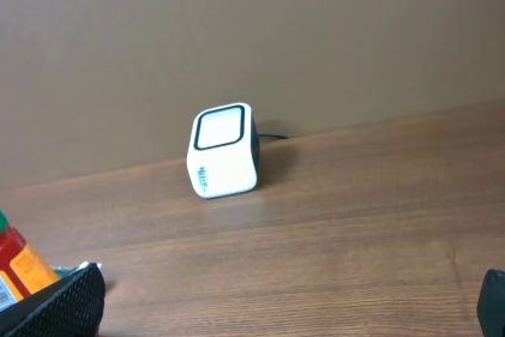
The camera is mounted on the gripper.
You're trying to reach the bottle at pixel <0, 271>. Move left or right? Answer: Left
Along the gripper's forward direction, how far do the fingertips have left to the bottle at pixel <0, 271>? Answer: Approx. 13.1 cm
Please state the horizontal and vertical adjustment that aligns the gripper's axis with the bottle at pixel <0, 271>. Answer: 20.1 cm to the left / 11.8 cm down
